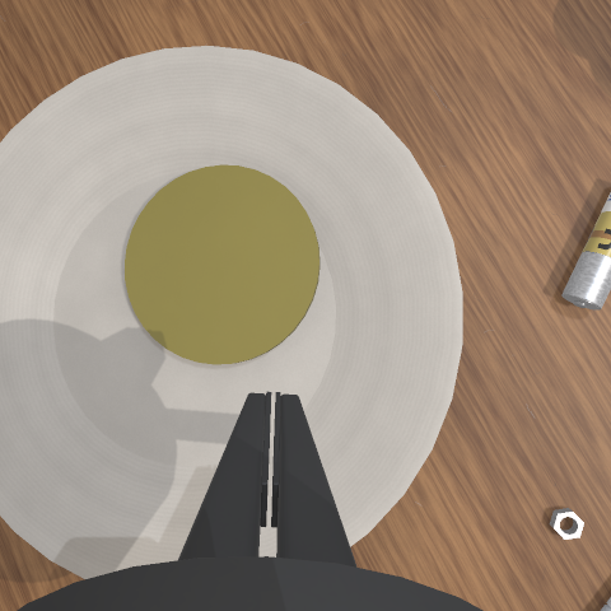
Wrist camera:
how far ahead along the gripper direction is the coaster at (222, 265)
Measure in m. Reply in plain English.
For the fingertips to be even with the coaster, the arm must advance 0.109 m.
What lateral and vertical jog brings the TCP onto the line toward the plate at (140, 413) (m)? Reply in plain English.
The planar move that aligns the end effector with the plate is 0.060 m to the left and 0.072 m down.
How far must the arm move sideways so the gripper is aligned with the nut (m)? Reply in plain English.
Lining my fingers up with the nut takes a sideways move of 0.112 m to the right.
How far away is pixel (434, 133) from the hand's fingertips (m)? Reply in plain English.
Measured at the fingertips, my distance to pixel (434, 133) is 0.156 m.
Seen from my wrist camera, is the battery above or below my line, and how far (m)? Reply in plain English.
In the tool frame, the battery's up/down displacement from the approach line is 0.008 m up.
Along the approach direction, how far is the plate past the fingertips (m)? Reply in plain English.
Only counting the approach direction, the plate is forward of the fingertip plane by 0.083 m.
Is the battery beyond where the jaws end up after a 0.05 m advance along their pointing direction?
Yes
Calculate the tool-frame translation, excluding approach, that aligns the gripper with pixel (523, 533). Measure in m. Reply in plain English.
The planar move that aligns the end effector with pixel (523, 533) is 0.096 m to the right and 0.095 m down.
